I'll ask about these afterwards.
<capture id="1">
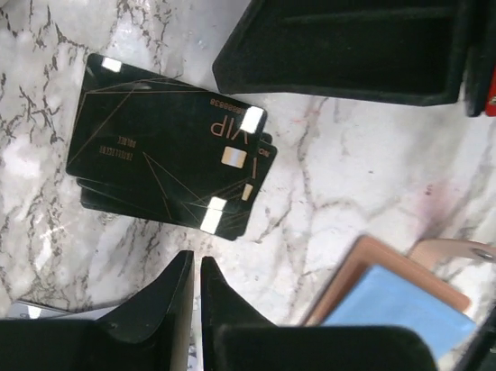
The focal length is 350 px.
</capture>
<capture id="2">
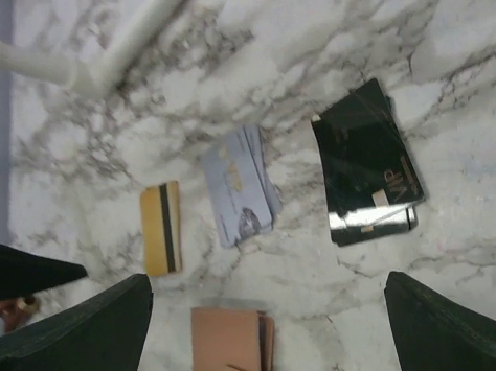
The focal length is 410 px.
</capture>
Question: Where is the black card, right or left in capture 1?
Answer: left

